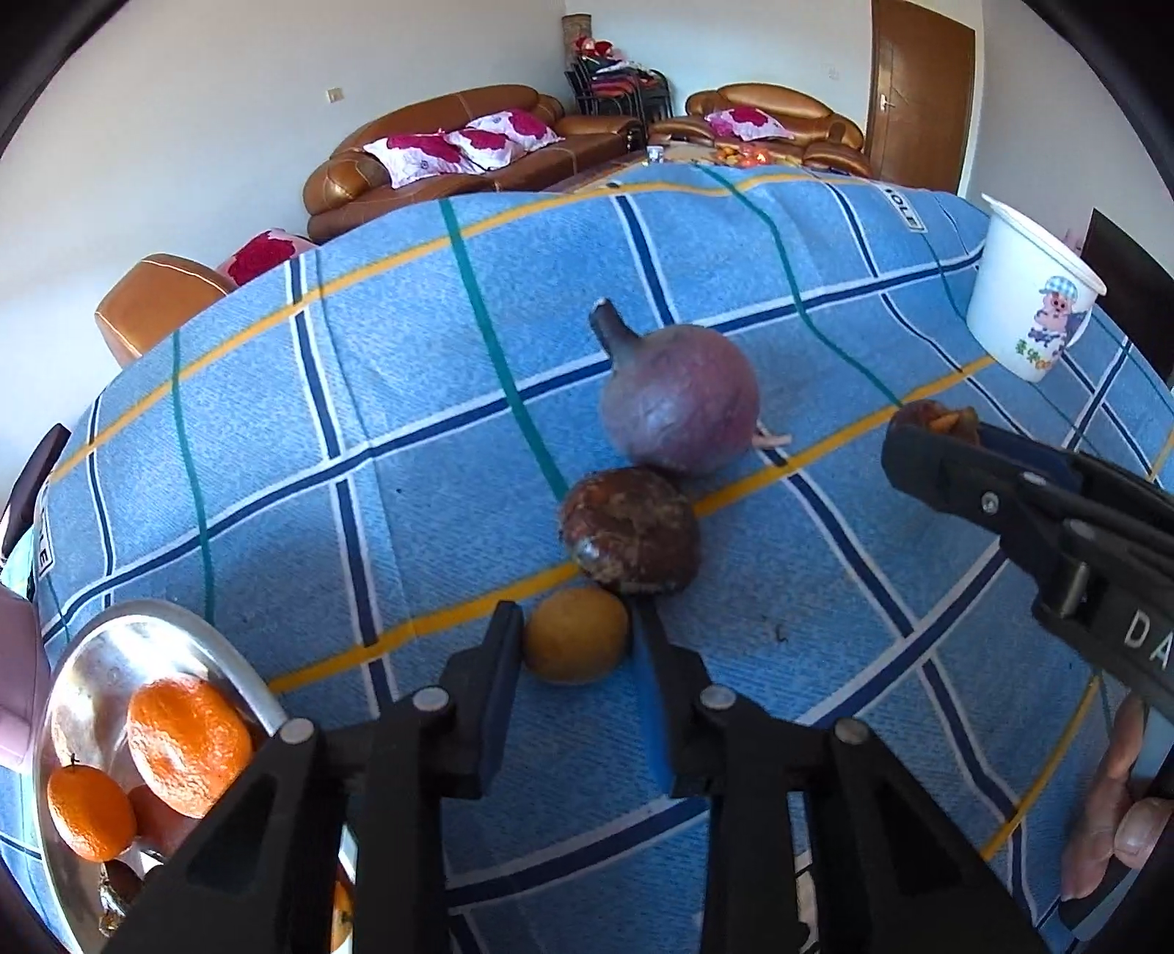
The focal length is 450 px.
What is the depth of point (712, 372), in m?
0.120
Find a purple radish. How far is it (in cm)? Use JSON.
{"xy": [679, 401], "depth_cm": 12.0}
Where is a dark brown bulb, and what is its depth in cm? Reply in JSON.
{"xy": [629, 530], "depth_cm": 11.6}
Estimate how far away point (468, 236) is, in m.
0.169
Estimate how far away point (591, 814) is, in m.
0.096
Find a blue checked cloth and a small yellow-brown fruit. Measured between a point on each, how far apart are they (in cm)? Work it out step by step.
Blue checked cloth: at (367, 382), depth ≈ 16.9 cm
Small yellow-brown fruit: at (577, 635), depth ≈ 10.6 cm
Difference in the image plane ≈ 12.0 cm
Depth difference = 16.9 − 10.6 = 6.3 cm
Straight-line distance = √(difference in the image plane² + depth difference²) = √(12.0² + 6.3²) = 13.6 cm
